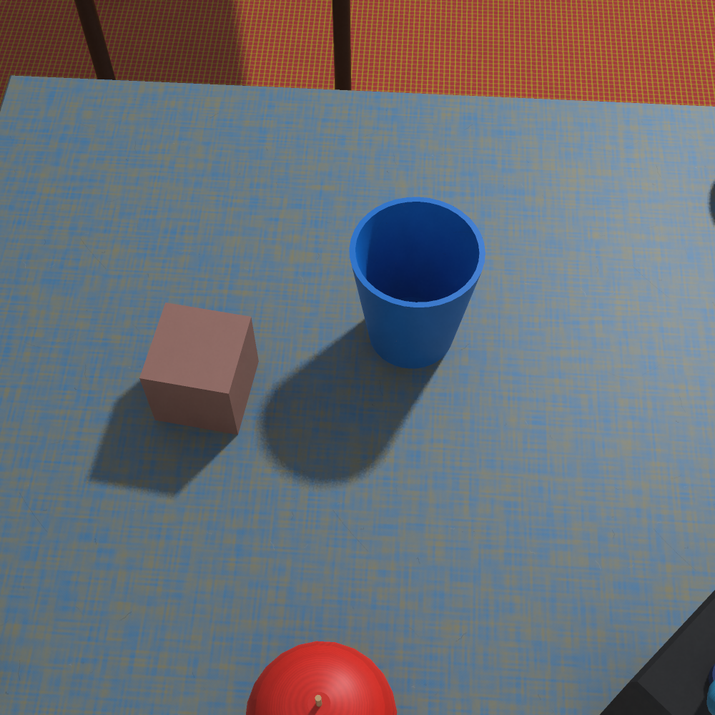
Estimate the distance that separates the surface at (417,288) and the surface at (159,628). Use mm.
227 mm
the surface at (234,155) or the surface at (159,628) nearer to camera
The surface at (159,628)
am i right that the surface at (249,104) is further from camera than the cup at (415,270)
Yes
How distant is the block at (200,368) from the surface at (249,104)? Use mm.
225 mm
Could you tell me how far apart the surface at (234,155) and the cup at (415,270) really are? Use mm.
153 mm
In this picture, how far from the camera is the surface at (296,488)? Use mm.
544 mm
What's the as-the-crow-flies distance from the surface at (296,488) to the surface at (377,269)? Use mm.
124 mm
